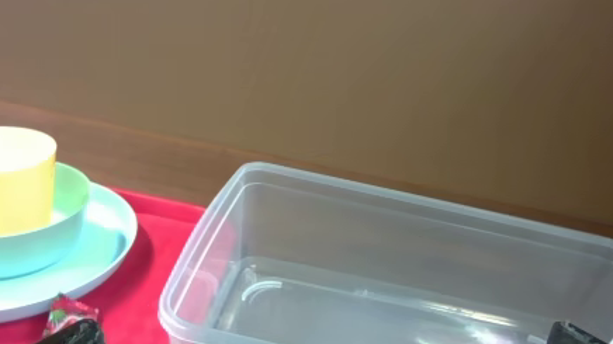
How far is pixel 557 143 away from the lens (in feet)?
1.935

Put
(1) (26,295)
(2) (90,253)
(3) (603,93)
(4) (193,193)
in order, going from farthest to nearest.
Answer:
(3) (603,93) > (4) (193,193) > (2) (90,253) > (1) (26,295)

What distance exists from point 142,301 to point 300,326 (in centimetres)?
11.9

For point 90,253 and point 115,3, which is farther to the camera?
point 115,3

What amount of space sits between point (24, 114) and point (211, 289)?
46.5 cm

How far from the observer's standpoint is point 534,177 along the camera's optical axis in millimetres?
613

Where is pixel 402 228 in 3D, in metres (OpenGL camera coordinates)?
(0.077, -0.045, -0.359)

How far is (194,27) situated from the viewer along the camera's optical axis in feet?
1.866

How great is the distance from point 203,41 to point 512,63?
0.384m

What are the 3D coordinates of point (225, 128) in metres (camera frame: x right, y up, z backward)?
(-0.109, 0.059, -0.624)

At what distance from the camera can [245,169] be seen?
342 mm

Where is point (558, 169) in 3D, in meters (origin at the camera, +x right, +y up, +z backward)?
(0.344, 0.004, -0.605)

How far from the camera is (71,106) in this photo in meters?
0.628

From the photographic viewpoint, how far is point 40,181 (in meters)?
0.323

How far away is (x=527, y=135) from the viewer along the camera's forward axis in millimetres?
589

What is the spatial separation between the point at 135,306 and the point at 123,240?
6.3 centimetres

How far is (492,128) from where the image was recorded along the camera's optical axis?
0.590 meters

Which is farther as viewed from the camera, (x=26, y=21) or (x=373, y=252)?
(x=26, y=21)

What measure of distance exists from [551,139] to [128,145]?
54.6 centimetres

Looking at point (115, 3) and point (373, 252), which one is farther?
point (115, 3)

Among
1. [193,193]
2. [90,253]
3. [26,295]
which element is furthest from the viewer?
[193,193]

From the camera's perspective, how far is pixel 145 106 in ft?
2.033

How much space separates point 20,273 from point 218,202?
160 millimetres
